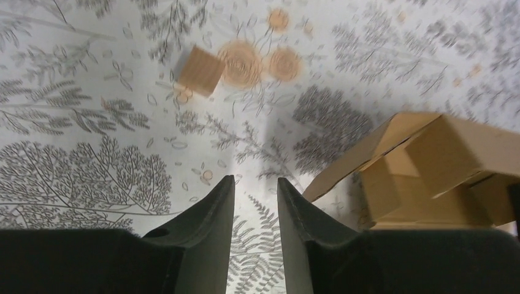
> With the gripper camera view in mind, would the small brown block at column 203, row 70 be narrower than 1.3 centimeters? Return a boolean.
False
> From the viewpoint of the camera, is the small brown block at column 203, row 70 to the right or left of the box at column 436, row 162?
Left
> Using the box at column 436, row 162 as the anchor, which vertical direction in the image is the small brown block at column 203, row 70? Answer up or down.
Up
